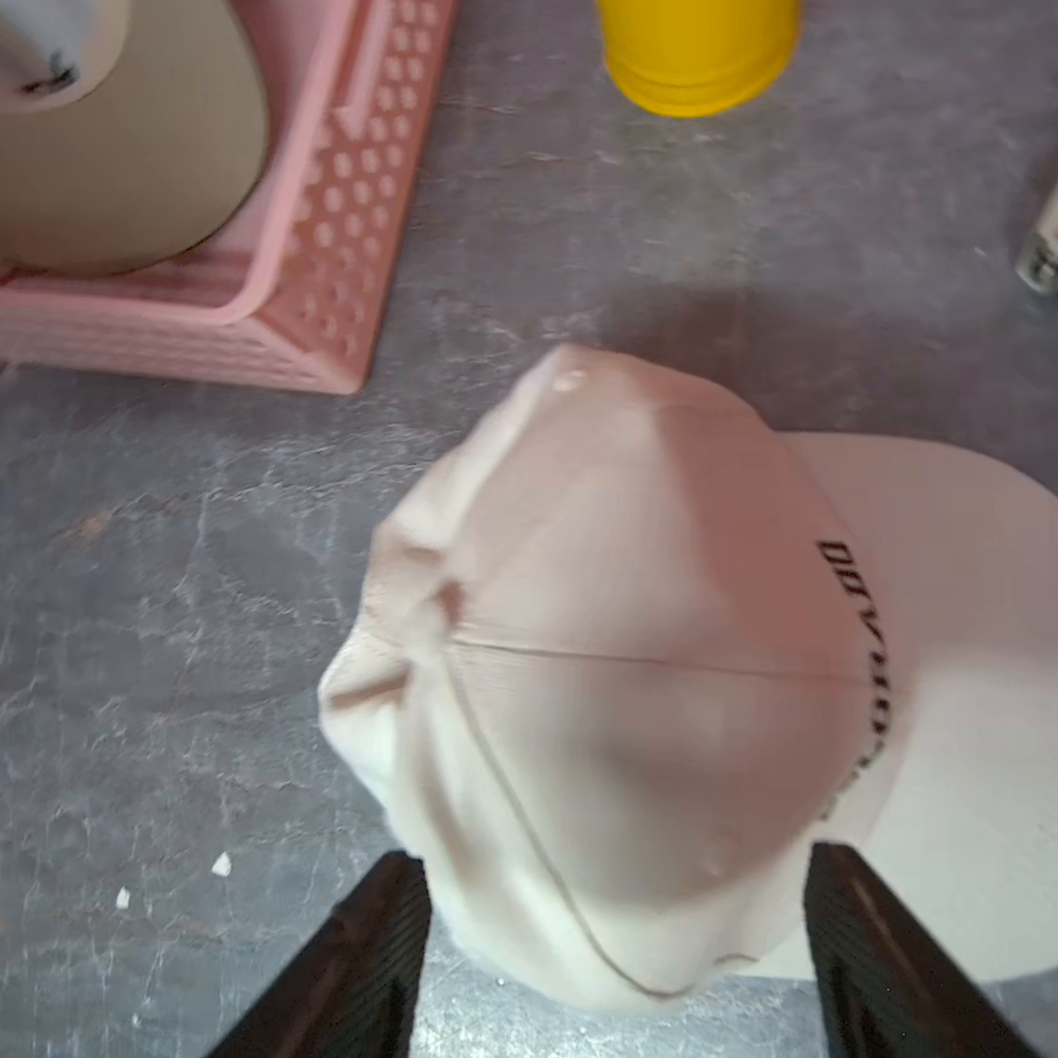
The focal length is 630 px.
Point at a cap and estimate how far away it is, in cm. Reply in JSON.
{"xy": [710, 642], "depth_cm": 13.4}
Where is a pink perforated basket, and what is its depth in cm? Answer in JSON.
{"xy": [260, 310], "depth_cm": 22.2}
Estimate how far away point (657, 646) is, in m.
0.133
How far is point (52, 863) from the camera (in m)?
0.277
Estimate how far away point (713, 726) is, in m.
0.132
